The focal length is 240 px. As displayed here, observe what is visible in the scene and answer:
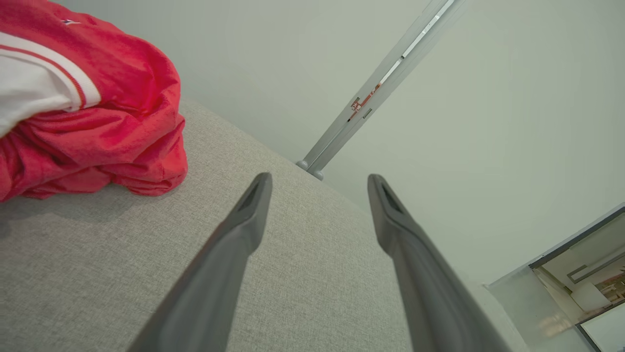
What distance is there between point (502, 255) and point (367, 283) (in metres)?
0.954

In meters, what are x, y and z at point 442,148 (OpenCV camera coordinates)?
(0.410, -0.059, 0.738)

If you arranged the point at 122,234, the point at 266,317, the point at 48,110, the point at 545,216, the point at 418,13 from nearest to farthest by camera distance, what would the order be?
the point at 48,110 < the point at 122,234 < the point at 266,317 < the point at 418,13 < the point at 545,216

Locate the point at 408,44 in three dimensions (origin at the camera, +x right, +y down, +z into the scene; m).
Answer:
(0.251, -0.318, 0.606)

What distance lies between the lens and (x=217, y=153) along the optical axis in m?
0.332

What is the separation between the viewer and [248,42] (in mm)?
619

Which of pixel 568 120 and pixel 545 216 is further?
pixel 545 216

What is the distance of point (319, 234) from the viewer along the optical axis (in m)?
0.336

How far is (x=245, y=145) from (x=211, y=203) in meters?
0.156

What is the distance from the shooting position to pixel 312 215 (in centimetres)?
36.1

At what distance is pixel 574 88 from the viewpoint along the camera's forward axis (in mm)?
629

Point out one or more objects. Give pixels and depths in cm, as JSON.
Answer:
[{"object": "garment", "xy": [87, 107], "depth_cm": 16.4}]

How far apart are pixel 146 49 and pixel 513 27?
787 mm

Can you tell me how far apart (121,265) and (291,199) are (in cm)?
21.8

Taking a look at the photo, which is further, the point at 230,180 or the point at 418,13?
the point at 418,13

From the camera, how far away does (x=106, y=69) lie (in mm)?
168

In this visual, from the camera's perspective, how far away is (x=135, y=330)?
15.3cm

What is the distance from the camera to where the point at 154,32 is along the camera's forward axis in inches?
24.15
